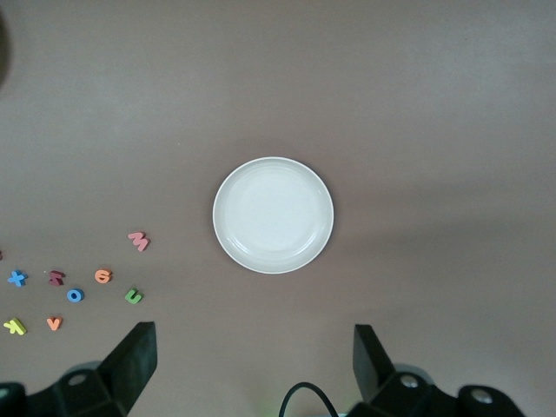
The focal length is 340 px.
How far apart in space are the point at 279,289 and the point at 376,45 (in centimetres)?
43.7

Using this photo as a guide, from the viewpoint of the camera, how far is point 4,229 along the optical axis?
1.918ft

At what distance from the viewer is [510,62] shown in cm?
52.3

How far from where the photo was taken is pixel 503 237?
0.586 m

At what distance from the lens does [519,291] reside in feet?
1.999

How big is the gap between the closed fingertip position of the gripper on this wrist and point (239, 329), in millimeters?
498

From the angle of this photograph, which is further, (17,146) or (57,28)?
(17,146)

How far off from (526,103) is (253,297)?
56.1 cm

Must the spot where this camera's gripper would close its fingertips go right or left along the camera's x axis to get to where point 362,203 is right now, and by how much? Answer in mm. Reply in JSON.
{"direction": "right", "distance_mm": 151}

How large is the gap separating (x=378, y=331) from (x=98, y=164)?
22.80 inches

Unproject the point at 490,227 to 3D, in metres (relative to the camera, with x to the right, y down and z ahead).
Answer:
(0.367, 0.030, 0.582)

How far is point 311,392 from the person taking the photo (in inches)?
26.02

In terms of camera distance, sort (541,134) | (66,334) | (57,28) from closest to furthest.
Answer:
(57,28)
(541,134)
(66,334)

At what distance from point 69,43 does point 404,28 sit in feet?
1.697

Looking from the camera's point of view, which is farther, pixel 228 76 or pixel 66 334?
pixel 66 334

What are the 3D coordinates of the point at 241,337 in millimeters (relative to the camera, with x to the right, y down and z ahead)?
(-72, 241, 632)

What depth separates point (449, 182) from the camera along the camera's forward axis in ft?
1.855

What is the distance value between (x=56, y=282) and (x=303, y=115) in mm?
528

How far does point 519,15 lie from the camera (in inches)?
19.99

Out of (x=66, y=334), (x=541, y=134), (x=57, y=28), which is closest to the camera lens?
(x=57, y=28)

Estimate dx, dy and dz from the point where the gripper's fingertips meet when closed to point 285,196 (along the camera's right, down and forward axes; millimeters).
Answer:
(20, -82, 403)

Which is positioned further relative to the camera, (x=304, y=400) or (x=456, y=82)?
(x=304, y=400)

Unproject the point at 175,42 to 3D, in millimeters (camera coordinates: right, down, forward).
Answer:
(-162, -259, 516)

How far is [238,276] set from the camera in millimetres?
605

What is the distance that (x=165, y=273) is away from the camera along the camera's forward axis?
0.603 m

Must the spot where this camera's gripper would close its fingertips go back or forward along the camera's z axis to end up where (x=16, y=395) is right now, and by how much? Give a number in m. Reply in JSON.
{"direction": "back", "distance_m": 0.064}

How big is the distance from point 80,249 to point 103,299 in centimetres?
10.1
